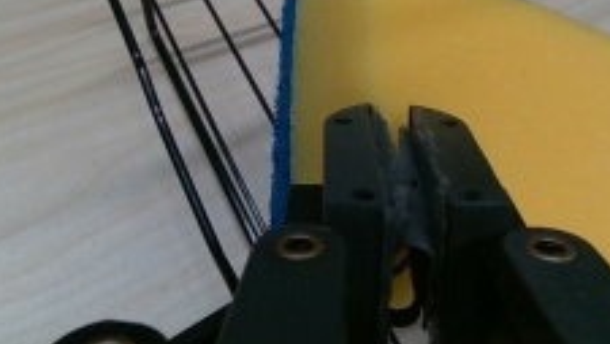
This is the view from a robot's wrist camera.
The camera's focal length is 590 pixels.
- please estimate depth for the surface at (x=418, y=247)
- roughly 0.09 m
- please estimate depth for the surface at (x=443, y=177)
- roughly 0.08 m
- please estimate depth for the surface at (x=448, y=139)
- roughly 0.10 m
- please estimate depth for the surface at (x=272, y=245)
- roughly 0.07 m
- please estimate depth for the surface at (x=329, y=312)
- roughly 0.06 m
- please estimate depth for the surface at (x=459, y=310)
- roughly 0.08 m
